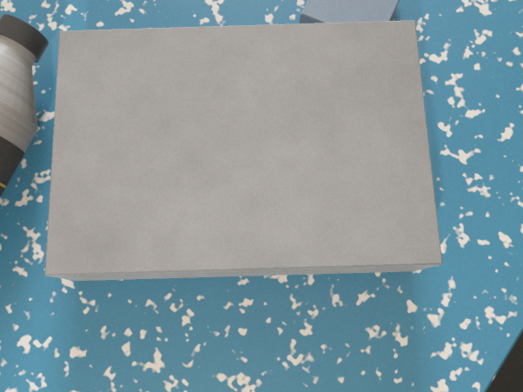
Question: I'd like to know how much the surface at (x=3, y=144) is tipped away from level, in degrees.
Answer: 71

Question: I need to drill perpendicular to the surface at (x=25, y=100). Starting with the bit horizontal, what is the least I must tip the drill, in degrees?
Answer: 11

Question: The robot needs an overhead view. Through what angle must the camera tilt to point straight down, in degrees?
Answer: 13

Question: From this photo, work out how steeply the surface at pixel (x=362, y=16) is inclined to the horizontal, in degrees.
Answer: 0

